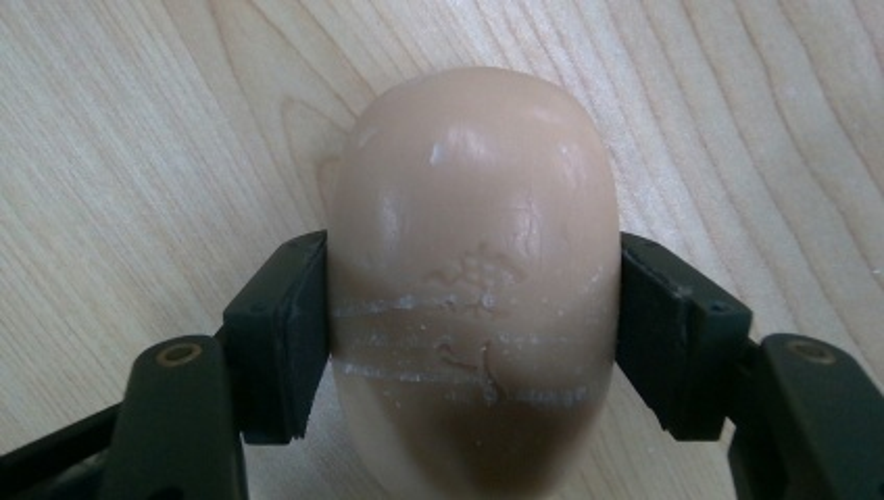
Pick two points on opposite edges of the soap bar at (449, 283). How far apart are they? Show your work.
Actual span ~ 5.3 cm
Edges: (330, 283), (618, 283)
Span in the image = 618 - 330 = 288 px
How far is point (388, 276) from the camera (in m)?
0.08
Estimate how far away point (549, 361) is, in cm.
7.8
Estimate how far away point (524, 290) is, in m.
0.07
